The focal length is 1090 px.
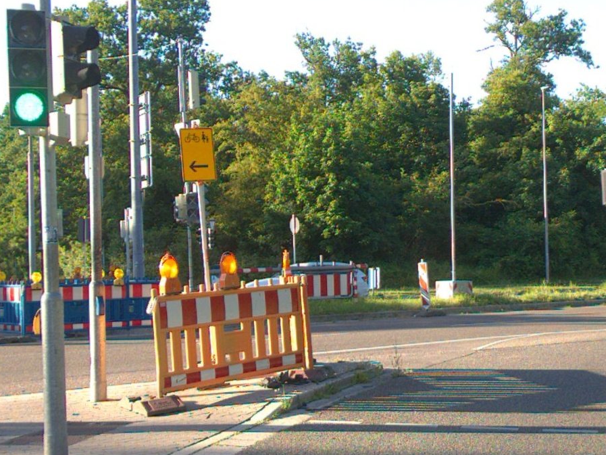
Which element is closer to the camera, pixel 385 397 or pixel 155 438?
pixel 155 438

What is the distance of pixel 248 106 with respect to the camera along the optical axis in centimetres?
6178

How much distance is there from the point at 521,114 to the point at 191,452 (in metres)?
61.6

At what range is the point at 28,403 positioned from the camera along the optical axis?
11608mm

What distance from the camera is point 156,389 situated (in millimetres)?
12256

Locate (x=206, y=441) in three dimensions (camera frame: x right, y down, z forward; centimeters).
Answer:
(-78, 165, 893)

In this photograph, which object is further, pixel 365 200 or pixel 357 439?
pixel 365 200

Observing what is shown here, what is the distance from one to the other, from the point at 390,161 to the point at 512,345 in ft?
171

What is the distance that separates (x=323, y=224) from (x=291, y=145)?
15.3 ft

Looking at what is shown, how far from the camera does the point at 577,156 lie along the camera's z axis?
211 feet

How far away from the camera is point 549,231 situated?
58.8m

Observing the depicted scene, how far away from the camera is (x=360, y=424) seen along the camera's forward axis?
9.53 metres

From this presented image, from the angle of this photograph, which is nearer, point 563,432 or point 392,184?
point 563,432

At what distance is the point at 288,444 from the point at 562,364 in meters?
6.75

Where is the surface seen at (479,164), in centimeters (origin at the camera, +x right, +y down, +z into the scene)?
(1127, -385, 6907)

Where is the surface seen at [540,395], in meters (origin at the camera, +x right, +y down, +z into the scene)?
(2.51, 1.69, 11.32)

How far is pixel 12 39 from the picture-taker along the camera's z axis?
8.04m

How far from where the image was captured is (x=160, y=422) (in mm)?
9966

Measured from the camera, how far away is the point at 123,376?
14228 millimetres

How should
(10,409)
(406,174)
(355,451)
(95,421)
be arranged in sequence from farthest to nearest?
(406,174) > (10,409) > (95,421) > (355,451)

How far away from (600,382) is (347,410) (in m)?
3.61

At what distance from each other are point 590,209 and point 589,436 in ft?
187

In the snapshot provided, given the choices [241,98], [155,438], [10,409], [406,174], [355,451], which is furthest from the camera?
[241,98]
